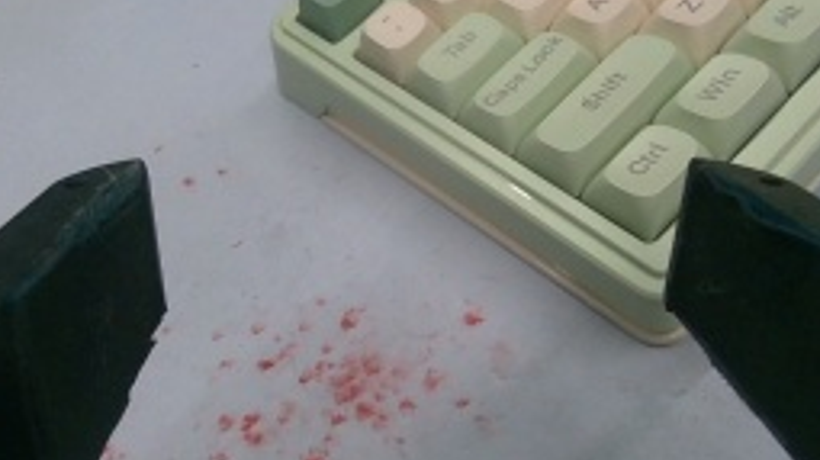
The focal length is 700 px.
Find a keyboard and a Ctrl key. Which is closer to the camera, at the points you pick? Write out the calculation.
Keyboard: at (593, 20), depth ≈ 16.4 cm
Ctrl key: at (631, 191), depth ≈ 13.9 cm
Depths: 13.9 < 16.4
Closer: Ctrl key
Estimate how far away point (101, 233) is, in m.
0.09
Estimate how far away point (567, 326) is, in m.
0.16
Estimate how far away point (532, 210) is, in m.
0.15
